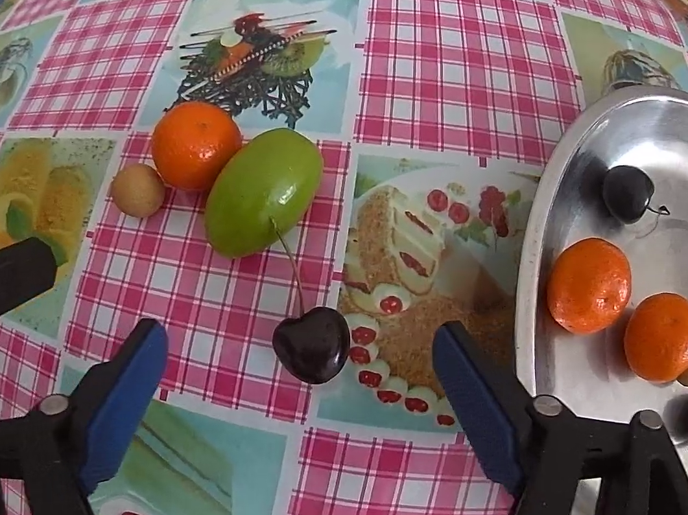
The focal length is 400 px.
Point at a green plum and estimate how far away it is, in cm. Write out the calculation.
Position in the image: (265, 188)
Opposite edges: (217, 252), (304, 137)
Size in pixels = √((304 - 217)² + (252 - 137)²) = 144 px
Physical size ≈ 5.6 cm
Depth = focal length × physical size / size in pixels = 400 × 5.6 / 144 = 15.6 cm
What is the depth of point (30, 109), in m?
0.234
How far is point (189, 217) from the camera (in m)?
0.180
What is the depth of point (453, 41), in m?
0.192
